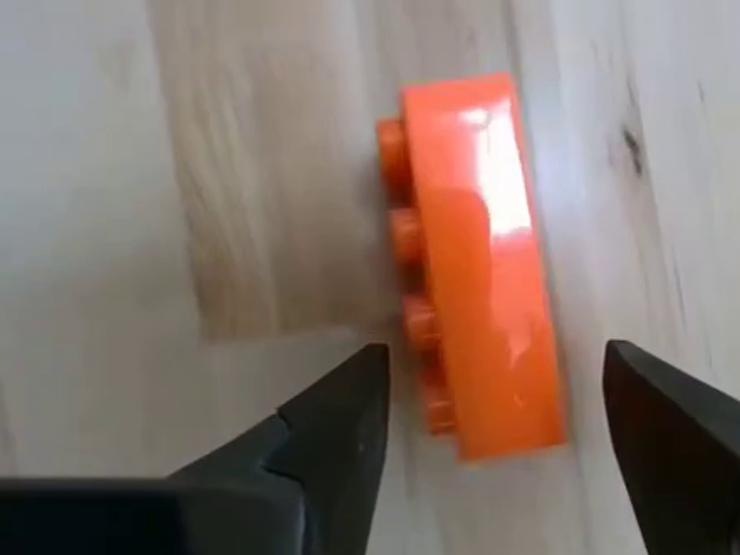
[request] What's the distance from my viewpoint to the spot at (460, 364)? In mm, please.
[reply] The depth is 90 mm.
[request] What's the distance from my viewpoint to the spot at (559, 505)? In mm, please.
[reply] The depth is 122 mm.
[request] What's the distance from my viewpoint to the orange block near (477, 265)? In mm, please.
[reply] The depth is 89 mm.
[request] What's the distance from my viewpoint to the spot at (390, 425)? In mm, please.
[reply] The depth is 124 mm.
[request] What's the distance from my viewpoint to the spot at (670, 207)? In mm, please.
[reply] The depth is 119 mm.
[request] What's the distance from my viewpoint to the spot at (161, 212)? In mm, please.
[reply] The depth is 126 mm.
